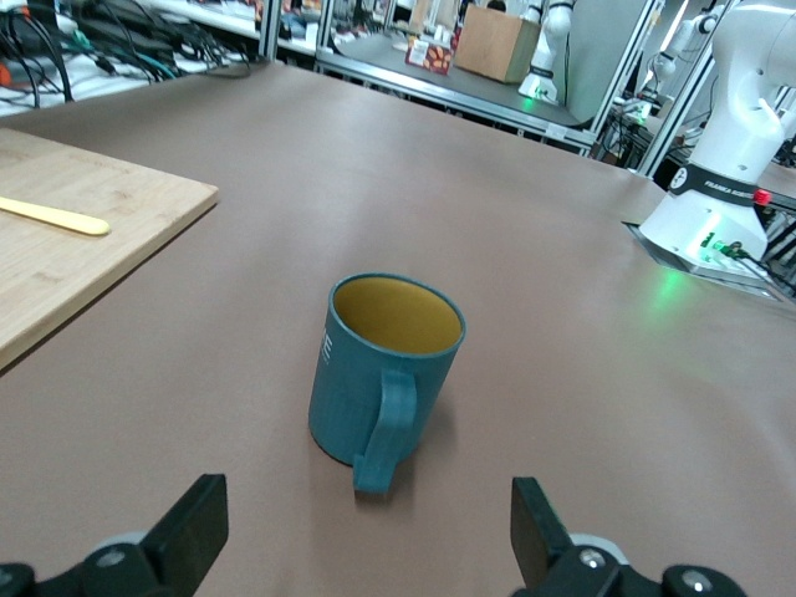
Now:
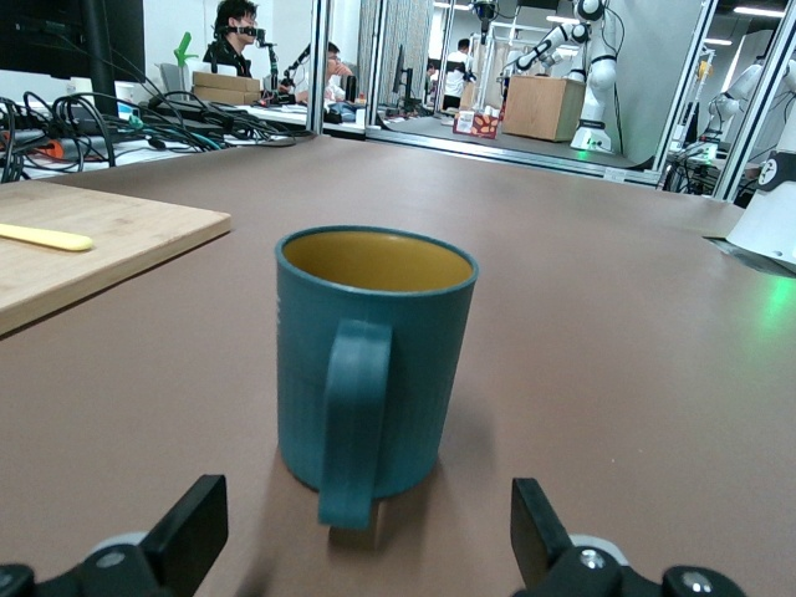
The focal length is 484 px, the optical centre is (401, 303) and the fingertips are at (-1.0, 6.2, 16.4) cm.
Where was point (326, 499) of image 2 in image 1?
[363, 476]
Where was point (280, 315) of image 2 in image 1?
[330, 353]
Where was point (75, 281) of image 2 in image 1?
[109, 271]
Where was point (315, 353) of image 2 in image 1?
[359, 385]
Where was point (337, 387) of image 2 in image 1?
[386, 419]
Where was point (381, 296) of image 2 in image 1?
[411, 358]
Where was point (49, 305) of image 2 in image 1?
[91, 295]
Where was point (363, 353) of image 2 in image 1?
[401, 396]
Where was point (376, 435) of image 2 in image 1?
[402, 442]
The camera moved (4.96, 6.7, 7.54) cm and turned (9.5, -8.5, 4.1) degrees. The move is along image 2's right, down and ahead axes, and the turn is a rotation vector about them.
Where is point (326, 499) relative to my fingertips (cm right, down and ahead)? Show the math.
Same point in image 1: (363, 476)
Lens distortion: small
Without the rotation = (363, 476) rotated by (-9.5, 8.5, -4.1) degrees = (451, 573)
Parallax in x = 451 - 326 = 125 px
Pixels from centre = 451 - 401 = 50 px
Depth = (focal length · move right - pixels from centre · move ahead) / parallax = (484 · 4.96 - 50 · 7.54) / 125 = (2400.64 - 377) / 125 = 2023.64 / 125 = 16.2 cm
Right of the camera = (x - centre x) · depth / focal length = (326 - 401) · 16.2 / 484 = -2.5 cm
Down from the camera = (y - centre y) · depth / focal length = (499 - 303) · 16.2 / 484 = 6.6 cm
Offset = (right, down, depth) - fingertips = (-2.5, 6.6, 16.2) - (-1.0, 6.2, 16.4) = (-1.5, 0.4, -0.2) cm
Between the fingers? yes
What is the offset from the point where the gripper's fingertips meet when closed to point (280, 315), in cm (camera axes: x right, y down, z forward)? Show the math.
Same point in image 1: (330, 353)
Lens distortion: small
Without the rotation = (330, 353) rotated by (-9.5, 8.5, -4.1) degrees = (408, 438)
Parallax in x = 408 - 280 = 128 px
Pixels from centre = 408 - 401 = 7 px
Depth = (focal length · move right - pixels from centre · move ahead) / parallax = (484 · 4.96 - 7 · 7.54) / 128 = (2400.64 - 52.78) / 128 = 2347.86 / 128 = 18.3 cm
Right of the camera = (x - centre x) · depth / focal length = (280 - 401) · 18.3 / 484 = -4.6 cm
Down from the camera = (y - centre y) · depth / focal length = (315 - 303) · 18.3 / 484 = 0.5 cm
Offset = (right, down, depth) - fingertips = (-4.6, 0.5, 18.3) - (-1.0, 6.2, 16.4) = (-3.6, -5.7, 1.9) cm
Between the fingers? no
